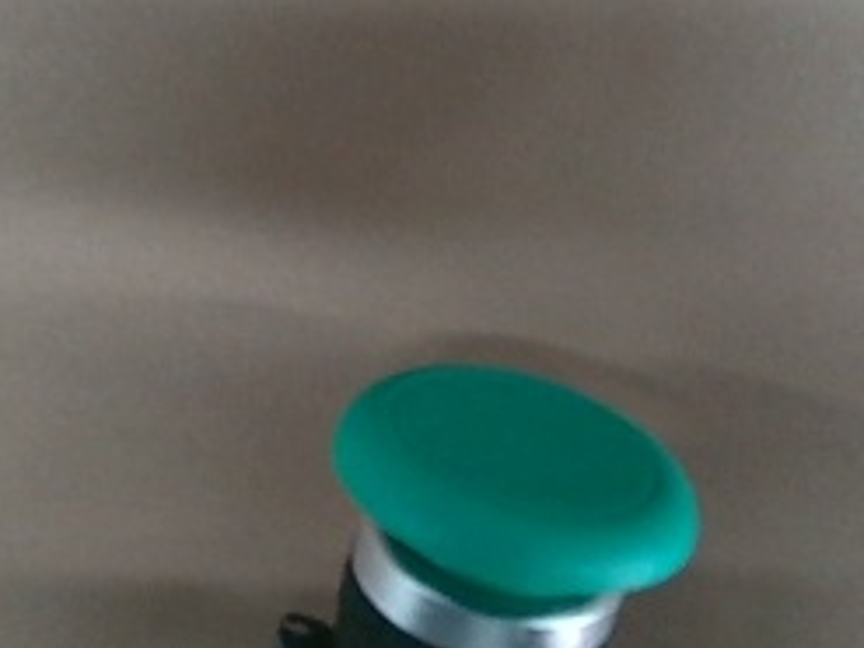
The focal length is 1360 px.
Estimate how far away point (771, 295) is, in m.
0.176
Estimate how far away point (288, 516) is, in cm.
18.5
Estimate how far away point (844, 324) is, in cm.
17.7
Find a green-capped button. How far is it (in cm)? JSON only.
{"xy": [519, 485], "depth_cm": 14.2}
